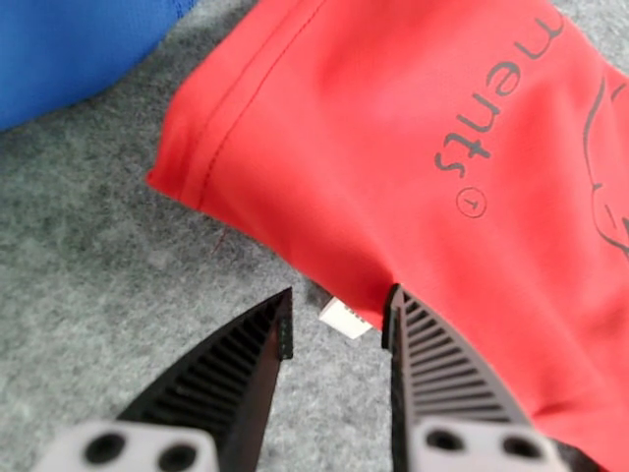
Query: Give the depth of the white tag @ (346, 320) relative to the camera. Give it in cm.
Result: 14.8 cm
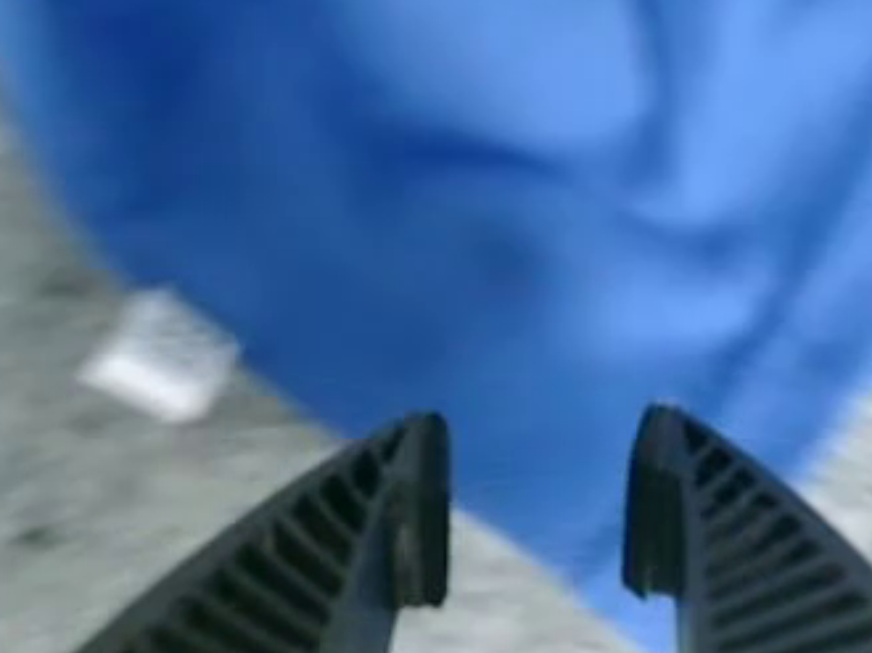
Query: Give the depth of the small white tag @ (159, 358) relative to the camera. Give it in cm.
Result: 16.9 cm
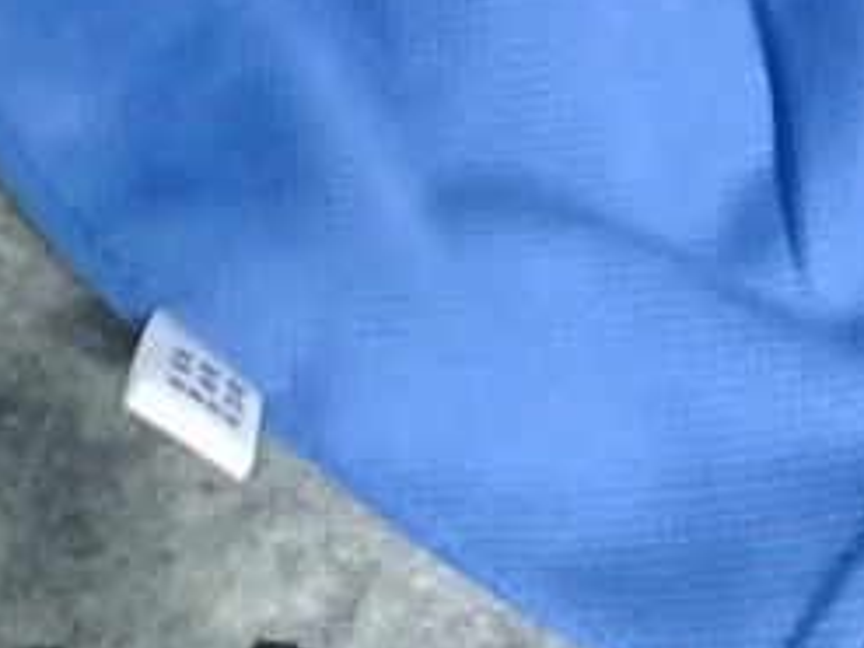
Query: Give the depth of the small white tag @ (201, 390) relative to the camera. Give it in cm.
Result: 16.8 cm
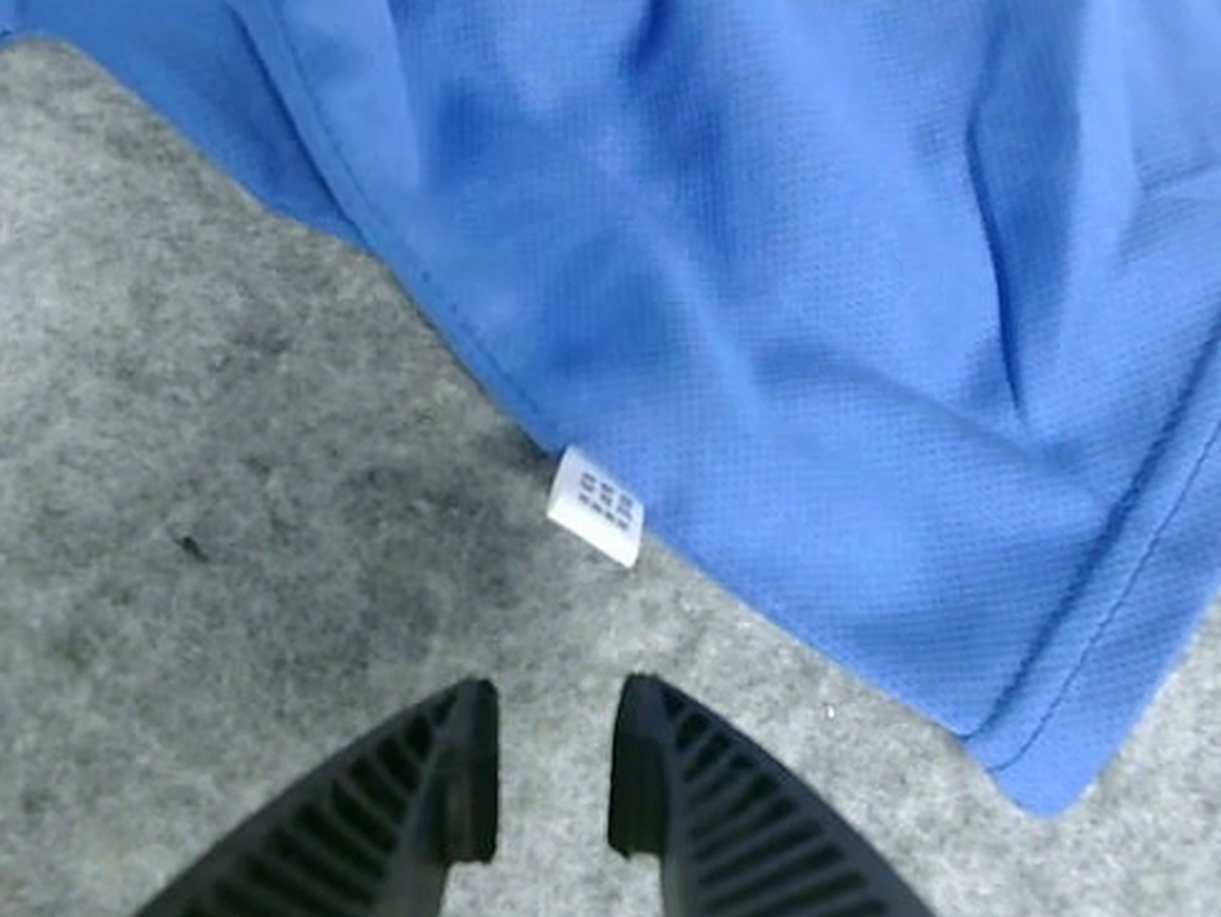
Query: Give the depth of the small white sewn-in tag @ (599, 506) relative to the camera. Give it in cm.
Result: 17.1 cm
